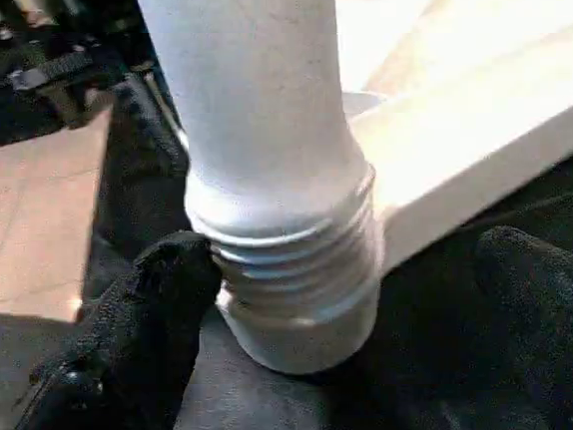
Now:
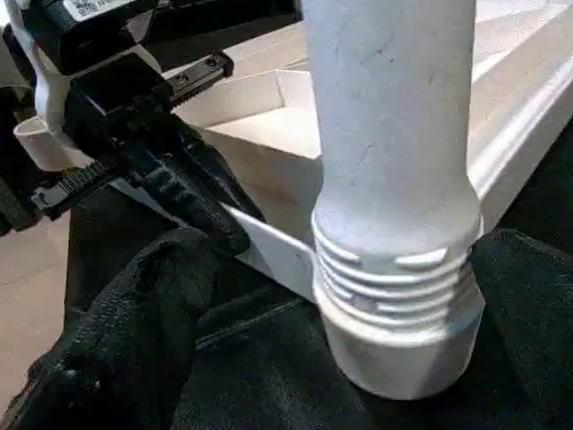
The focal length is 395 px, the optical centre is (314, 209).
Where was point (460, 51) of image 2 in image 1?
moved
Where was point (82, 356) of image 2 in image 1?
on the gripper
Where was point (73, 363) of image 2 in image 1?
on the gripper
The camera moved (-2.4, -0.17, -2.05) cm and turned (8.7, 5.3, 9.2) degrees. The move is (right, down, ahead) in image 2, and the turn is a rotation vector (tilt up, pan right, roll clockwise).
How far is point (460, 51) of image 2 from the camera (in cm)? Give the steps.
Same point in image 1: it moved, so can't triangulate
Depth ≈ 8.0 cm
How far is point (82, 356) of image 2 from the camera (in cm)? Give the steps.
Same point in image 1: it moves with the camera, so can't triangulate
Depth ≈ 5.6 cm
